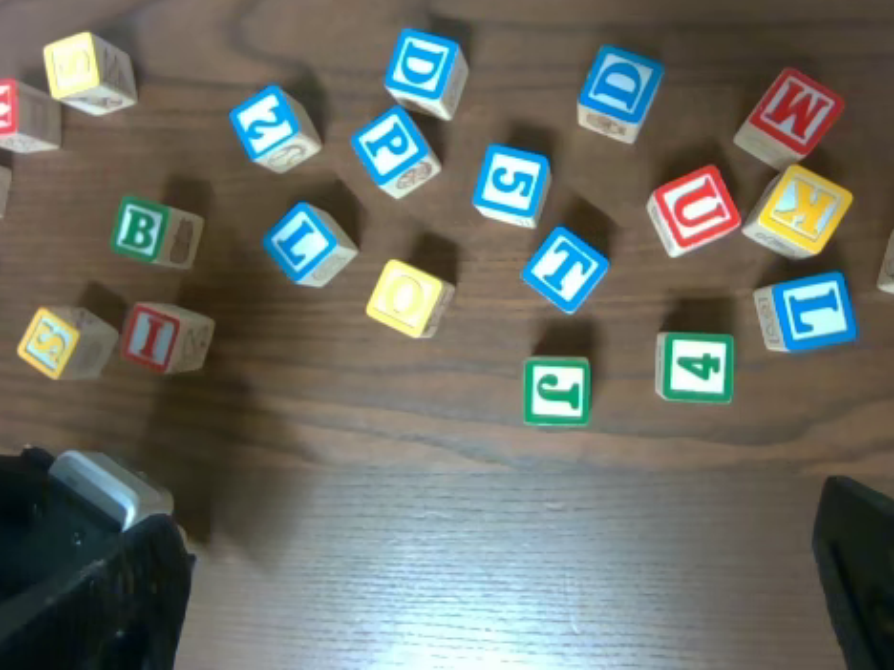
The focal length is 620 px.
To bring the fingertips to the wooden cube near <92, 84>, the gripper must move 0.207 meters to the left, 0.051 meters up and 0.276 meters forward.
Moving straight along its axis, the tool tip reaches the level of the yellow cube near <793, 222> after 0.194 meters.
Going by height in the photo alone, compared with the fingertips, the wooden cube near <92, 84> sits higher.
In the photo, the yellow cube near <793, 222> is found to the right of the gripper.
